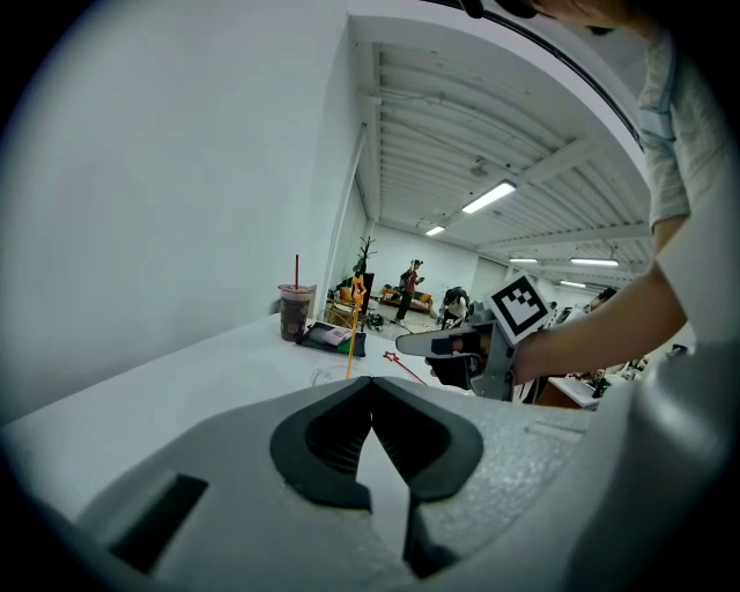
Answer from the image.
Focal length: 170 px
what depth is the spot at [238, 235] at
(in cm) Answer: 49.4 cm
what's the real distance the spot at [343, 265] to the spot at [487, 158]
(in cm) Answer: 293.0 cm
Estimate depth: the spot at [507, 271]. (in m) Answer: 4.572 m
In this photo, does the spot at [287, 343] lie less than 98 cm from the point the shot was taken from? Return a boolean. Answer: true
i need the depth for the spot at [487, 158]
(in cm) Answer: 161.5 cm
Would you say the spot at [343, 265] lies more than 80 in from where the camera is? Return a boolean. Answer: true
